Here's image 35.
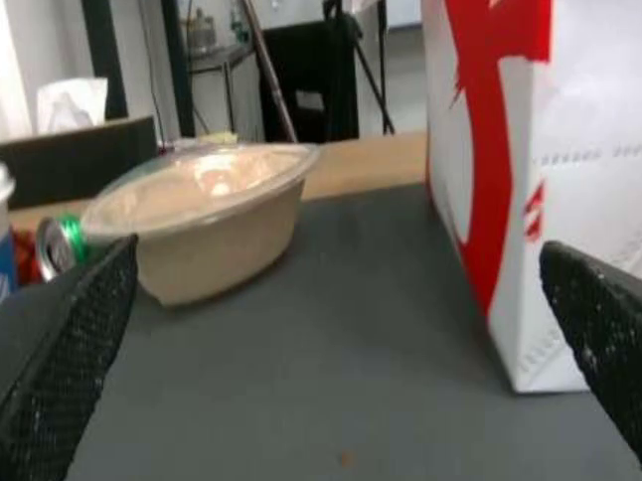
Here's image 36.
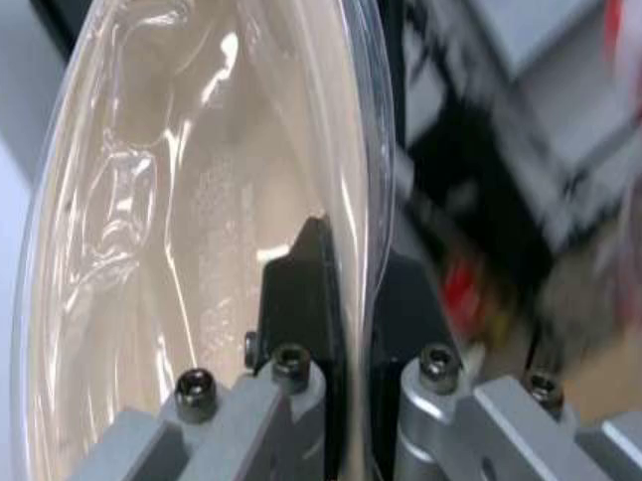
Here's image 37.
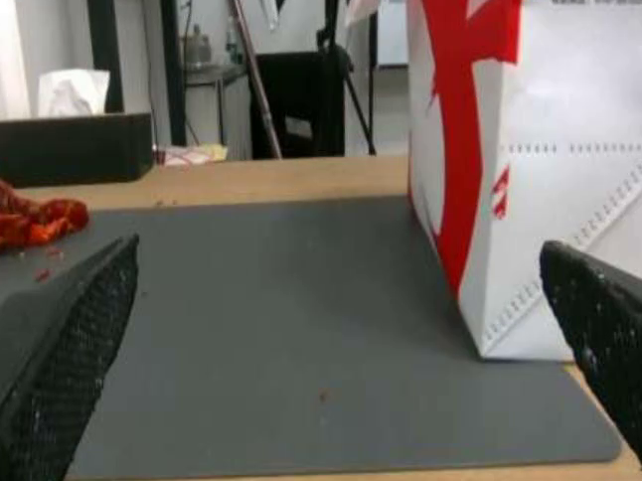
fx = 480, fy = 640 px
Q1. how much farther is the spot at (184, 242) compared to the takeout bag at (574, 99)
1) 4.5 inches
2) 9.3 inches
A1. 2) 9.3 inches

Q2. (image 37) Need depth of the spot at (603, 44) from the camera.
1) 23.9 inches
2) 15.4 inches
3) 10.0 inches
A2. 3) 10.0 inches

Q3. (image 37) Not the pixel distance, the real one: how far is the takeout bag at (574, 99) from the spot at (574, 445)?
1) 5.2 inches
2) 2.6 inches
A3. 1) 5.2 inches

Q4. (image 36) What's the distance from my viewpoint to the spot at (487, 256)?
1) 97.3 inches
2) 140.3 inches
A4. 1) 97.3 inches

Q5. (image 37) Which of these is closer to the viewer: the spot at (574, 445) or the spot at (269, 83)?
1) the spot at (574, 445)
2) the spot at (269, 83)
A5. 1) the spot at (574, 445)

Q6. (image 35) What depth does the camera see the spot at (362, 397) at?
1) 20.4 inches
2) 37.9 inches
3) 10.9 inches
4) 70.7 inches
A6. 3) 10.9 inches

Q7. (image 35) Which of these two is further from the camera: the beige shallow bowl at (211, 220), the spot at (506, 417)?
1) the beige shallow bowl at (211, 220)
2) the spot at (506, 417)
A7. 1) the beige shallow bowl at (211, 220)

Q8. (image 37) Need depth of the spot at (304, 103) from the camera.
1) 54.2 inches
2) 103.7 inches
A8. 2) 103.7 inches

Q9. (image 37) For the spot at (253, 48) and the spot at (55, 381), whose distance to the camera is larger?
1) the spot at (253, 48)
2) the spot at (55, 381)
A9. 1) the spot at (253, 48)

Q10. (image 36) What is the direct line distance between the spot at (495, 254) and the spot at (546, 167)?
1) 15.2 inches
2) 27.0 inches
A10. 1) 15.2 inches

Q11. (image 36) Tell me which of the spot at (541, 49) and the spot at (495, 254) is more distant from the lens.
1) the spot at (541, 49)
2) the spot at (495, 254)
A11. 2) the spot at (495, 254)

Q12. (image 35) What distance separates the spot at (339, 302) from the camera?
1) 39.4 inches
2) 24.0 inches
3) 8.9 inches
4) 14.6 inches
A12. 4) 14.6 inches

